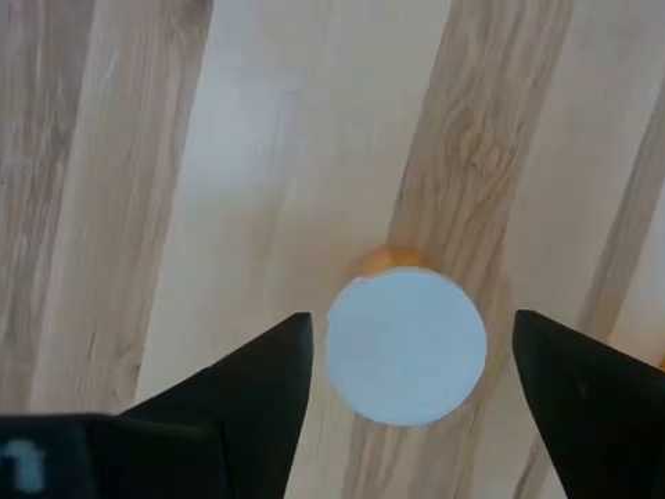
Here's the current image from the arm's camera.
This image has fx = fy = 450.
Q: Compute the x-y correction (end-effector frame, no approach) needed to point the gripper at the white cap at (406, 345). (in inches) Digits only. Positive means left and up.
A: 0.1, -0.4
